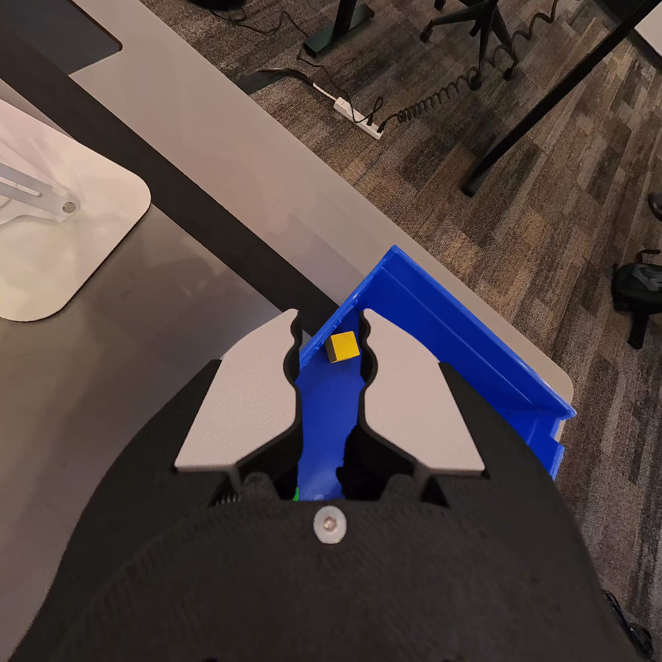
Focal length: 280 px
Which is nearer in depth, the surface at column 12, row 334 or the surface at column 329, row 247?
surface at column 12, row 334
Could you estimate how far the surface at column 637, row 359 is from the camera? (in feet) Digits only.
5.1
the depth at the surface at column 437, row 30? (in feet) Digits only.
5.6
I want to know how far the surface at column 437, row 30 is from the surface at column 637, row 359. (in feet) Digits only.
7.5
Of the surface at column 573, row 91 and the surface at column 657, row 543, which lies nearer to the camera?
surface at column 657, row 543
